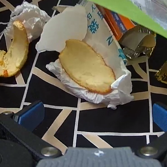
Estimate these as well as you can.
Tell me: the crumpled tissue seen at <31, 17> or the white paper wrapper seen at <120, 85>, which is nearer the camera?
the white paper wrapper
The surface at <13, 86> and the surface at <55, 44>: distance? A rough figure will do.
0.07m
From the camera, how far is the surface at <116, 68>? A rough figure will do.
0.17m
